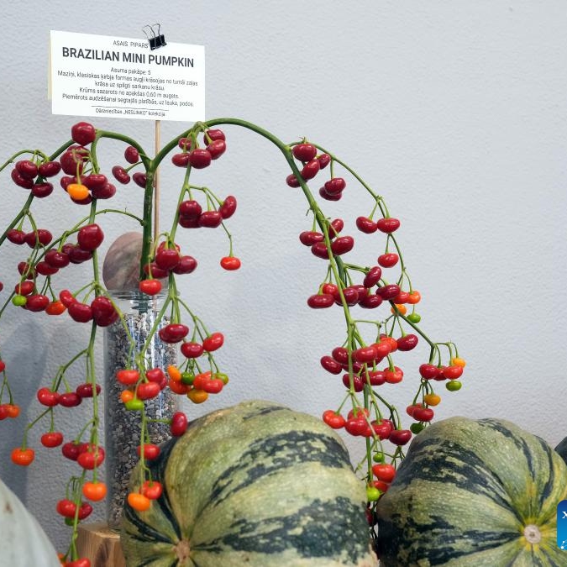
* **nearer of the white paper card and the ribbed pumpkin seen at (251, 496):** The ribbed pumpkin.
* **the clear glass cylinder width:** 66 millimetres.
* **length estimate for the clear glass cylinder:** 228 millimetres.
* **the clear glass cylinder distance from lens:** 1097 millimetres.
